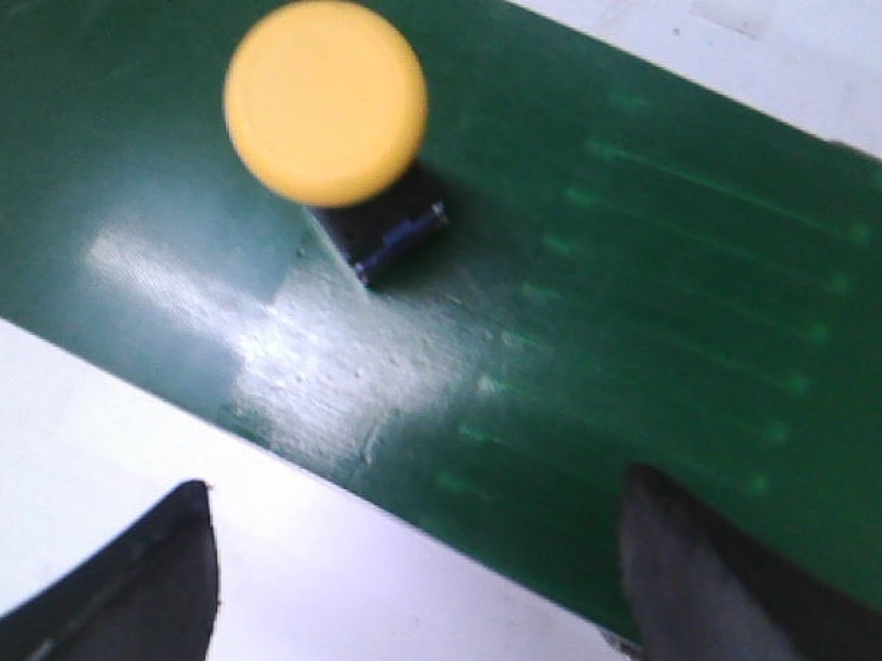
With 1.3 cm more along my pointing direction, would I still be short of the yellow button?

yes

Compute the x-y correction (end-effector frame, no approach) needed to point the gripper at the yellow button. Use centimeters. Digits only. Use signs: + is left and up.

1.7, 6.6

